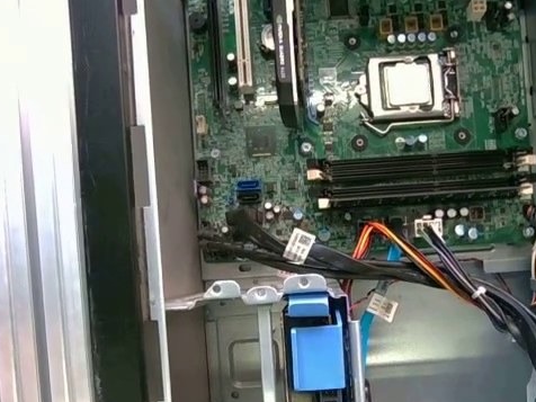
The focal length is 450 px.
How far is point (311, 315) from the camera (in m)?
0.181
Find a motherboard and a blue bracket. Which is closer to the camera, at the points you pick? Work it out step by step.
Motherboard: at (351, 108), depth ≈ 32.6 cm
Blue bracket: at (316, 346), depth ≈ 18.4 cm
Depths: 18.4 < 32.6
Closer: blue bracket
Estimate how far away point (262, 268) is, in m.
0.332
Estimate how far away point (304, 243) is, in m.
0.253
